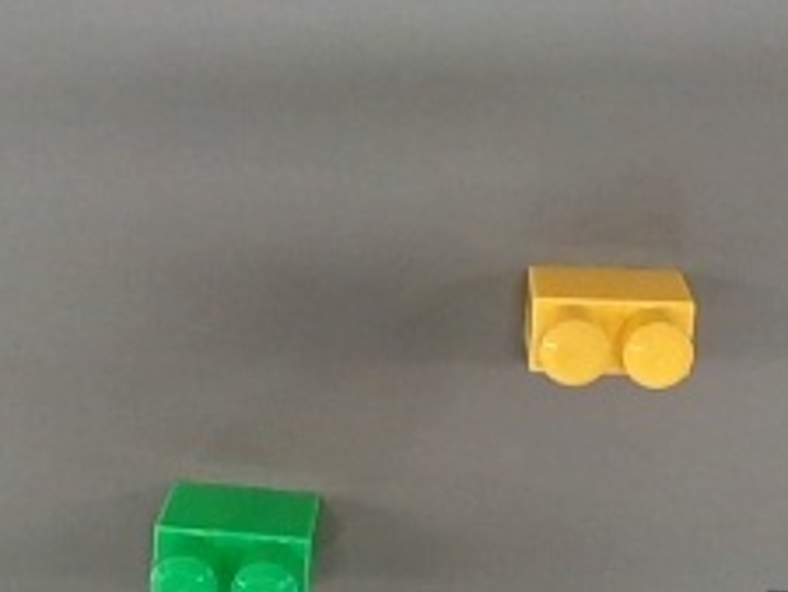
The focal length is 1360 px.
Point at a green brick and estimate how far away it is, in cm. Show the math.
Location: (229, 541)
Endpoints: (157, 545), (314, 559)
Size in the image = √((314 - 157)² + (559 - 545)²) = 158 px
Physical size ≈ 6.3 cm
Depth = focal length · physical size / size in the image = 1360 · 6.3 / 158 = 54.2 cm
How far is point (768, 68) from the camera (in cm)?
53.5
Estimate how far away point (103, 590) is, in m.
0.588
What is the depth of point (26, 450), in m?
0.572
